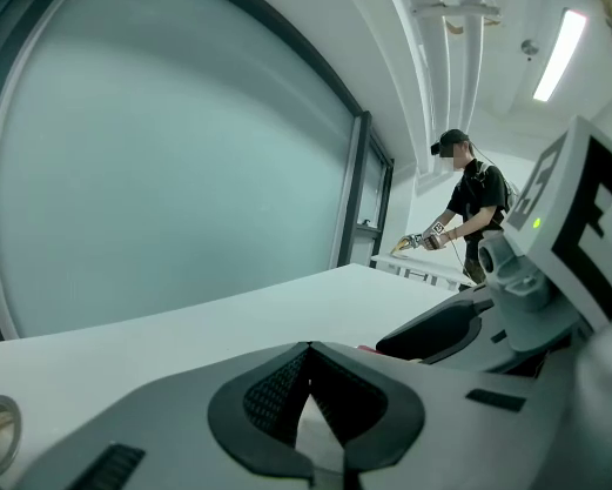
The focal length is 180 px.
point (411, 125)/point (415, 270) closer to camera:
point (415, 270)
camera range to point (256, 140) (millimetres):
624
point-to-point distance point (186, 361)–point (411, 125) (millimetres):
2070
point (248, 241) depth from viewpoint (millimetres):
699
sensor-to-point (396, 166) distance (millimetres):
1829
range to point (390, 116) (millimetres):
1084
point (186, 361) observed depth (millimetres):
135
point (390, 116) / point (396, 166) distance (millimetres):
854
